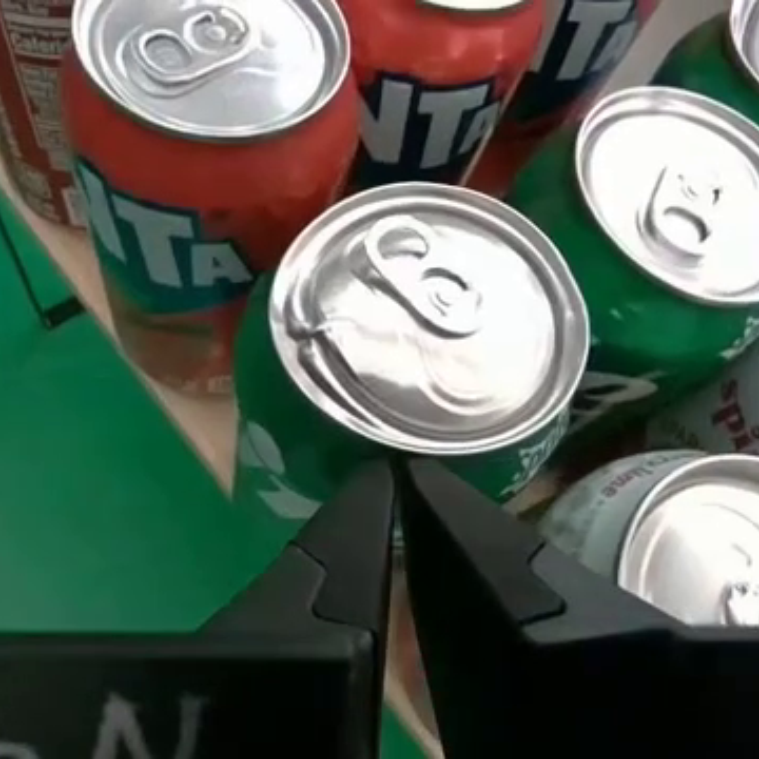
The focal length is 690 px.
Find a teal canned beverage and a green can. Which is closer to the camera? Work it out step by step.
Teal canned beverage: pixel (412, 344), depth ≈ 11.1 cm
Green can: pixel (665, 197), depth ≈ 13.3 cm
Depths: 11.1 < 13.3
Closer to the camera: teal canned beverage
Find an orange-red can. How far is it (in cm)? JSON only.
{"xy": [209, 102], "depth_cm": 12.6}
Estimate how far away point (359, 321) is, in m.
0.11
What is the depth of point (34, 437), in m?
0.36
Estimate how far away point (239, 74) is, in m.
0.13
